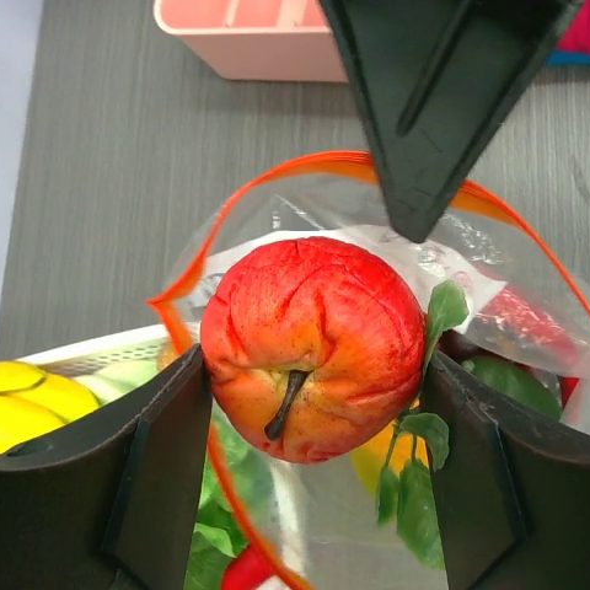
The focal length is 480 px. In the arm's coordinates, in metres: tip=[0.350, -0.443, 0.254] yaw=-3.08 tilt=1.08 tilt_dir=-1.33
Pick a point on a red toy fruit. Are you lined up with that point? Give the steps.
Red toy fruit: pixel (311, 350)
Spot straight below the gripper: (319, 356)
Offset right in the picture ≈ 0.009 m
Offset up in the picture ≈ -0.001 m
Picture right, in the arm's axes = (cos(yaw), sin(yaw)) = (cos(-3.08), sin(-3.08)) = (-0.998, -0.062)
Picture up, in the arm's axes = (-sin(yaw), cos(yaw)) = (0.062, -0.998)
Move = offset right * picture right + offset up * picture up = 0.009 * (-0.998, -0.062) + (-0.001) * (0.062, -0.998) = (-0.009, 0.000) m
Target = tip + move = (0.350, -0.443) + (-0.009, 0.000) = (0.341, -0.443) m
Length of the move = sqrt((-0.009)^2 + 0.000^2) = 0.009 m
Lined up (within 0.02 m)? 0.009 < 0.02, so yes
